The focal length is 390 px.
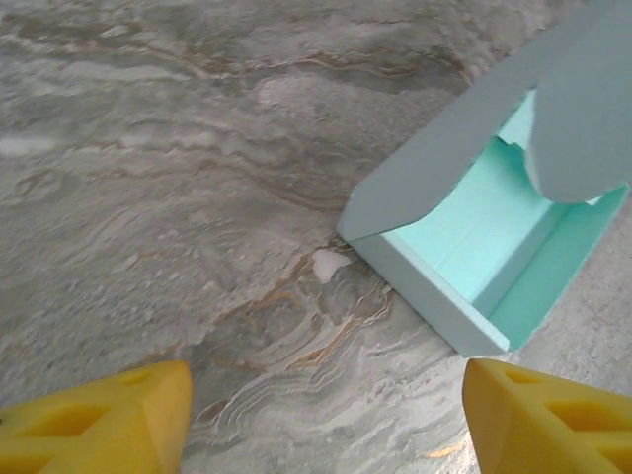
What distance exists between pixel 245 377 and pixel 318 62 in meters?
0.213

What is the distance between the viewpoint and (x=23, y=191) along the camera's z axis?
0.200 meters

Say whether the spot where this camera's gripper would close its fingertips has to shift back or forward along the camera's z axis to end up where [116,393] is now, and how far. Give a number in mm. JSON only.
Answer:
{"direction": "back", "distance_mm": 19}

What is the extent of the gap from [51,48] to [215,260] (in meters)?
0.170

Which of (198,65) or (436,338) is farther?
(198,65)

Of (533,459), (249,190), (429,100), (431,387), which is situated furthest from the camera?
(429,100)

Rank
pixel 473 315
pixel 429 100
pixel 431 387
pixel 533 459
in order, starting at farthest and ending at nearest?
pixel 429 100
pixel 431 387
pixel 473 315
pixel 533 459

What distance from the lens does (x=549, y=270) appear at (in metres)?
0.222

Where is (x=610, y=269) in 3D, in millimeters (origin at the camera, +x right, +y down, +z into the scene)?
(196, 21, 259)

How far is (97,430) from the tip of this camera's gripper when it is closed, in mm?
49

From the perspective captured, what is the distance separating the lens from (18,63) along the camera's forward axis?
0.743 ft

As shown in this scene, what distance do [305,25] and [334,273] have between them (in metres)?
0.190

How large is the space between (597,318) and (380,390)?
0.153 m

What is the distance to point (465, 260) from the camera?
0.774 ft

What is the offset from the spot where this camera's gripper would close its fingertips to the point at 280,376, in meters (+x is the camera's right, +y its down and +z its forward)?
(-0.021, 0.034, 0.100)

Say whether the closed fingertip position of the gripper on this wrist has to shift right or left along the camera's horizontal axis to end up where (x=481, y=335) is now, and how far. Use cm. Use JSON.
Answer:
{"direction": "right", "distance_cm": 7.4}

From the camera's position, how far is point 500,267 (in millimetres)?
240

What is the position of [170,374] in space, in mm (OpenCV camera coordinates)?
(-32, 29, 82)

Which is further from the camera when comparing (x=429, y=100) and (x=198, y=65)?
(x=429, y=100)

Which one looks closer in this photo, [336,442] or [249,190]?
[336,442]

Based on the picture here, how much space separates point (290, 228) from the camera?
223 mm

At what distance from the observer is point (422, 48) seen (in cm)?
30.1

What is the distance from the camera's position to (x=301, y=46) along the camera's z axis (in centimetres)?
27.6

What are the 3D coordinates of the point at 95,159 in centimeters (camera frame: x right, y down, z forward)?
(-12.6, -4.4, 21.5)

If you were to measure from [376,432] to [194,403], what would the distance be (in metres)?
0.090

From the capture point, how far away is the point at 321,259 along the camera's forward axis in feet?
0.722

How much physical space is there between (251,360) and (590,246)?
0.194 m
